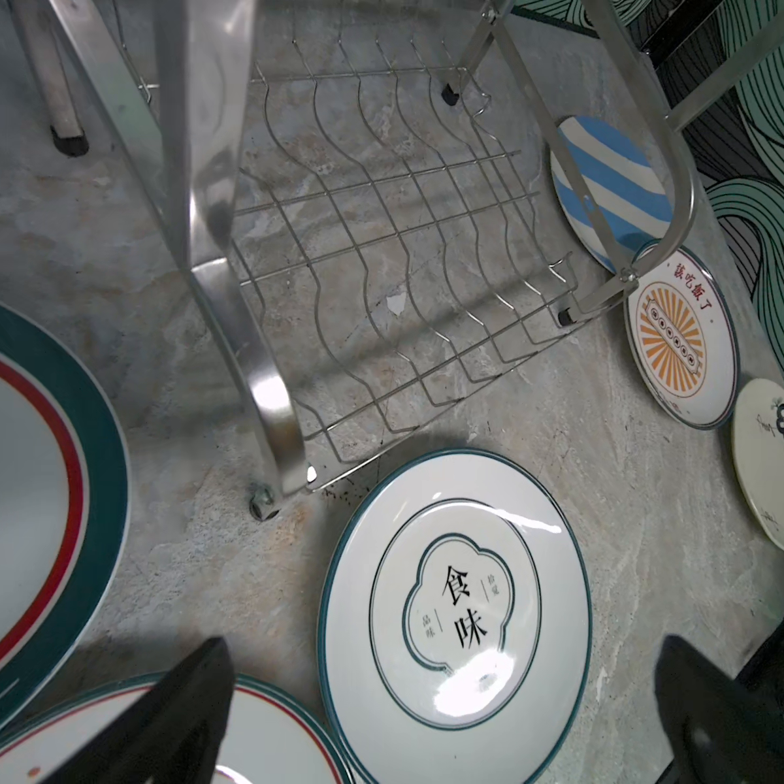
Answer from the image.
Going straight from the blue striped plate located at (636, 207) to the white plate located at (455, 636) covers 49.1 cm.
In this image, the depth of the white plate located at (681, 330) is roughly 50.0 cm.
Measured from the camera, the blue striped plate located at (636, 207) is 53.2 cm away.
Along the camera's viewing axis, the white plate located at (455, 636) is 29.5 cm out.
